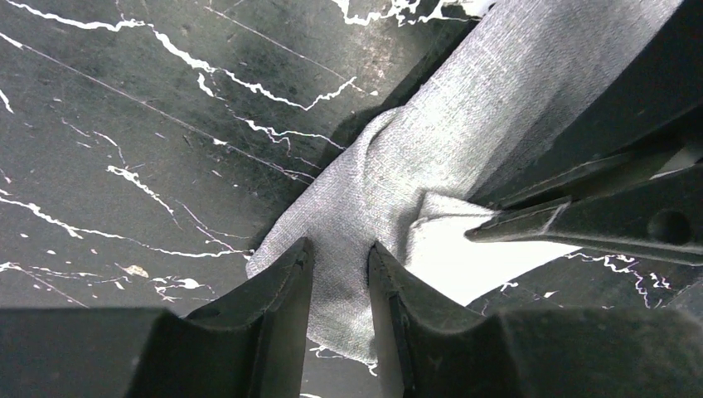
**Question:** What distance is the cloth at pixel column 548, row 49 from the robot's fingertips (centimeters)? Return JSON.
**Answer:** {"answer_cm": 10.5}

